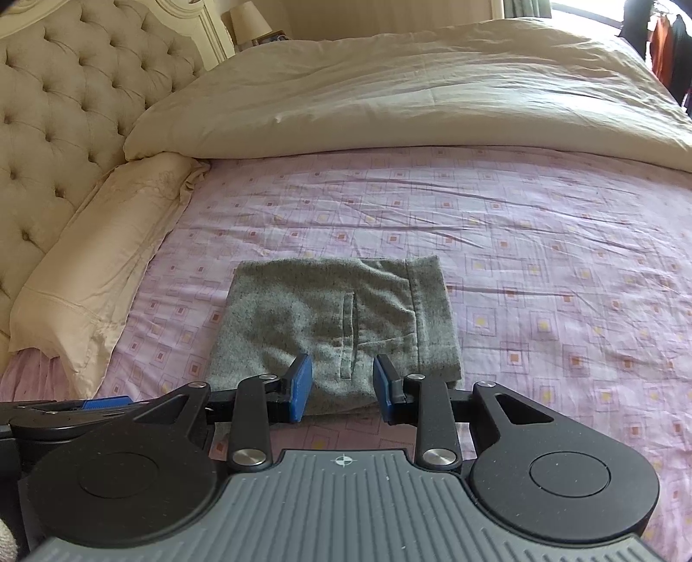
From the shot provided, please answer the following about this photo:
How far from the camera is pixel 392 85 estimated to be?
0.688 metres

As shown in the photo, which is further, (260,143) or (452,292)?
(260,143)

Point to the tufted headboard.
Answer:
(65, 108)

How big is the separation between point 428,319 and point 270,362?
18.4 centimetres

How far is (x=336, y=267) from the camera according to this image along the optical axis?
0.394 meters

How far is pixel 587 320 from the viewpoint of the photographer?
0.320 metres

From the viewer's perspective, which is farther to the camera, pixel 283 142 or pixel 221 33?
pixel 221 33

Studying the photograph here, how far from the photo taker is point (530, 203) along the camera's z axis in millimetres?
451

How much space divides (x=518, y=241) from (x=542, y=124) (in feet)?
1.039

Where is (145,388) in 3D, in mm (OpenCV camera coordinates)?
(-303, 151, 412)

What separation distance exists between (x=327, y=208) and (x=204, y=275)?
0.244m

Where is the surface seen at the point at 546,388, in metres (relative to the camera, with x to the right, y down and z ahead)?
(0.224, 0.108, 0.290)

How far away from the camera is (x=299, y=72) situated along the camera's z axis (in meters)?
0.868

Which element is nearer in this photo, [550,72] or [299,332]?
[299,332]

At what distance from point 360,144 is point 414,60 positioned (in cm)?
44.1

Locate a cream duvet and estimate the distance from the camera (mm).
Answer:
(411, 86), 664 mm

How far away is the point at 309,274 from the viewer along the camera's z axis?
405 millimetres

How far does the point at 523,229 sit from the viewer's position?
0.422 metres

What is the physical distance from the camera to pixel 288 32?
5.394ft
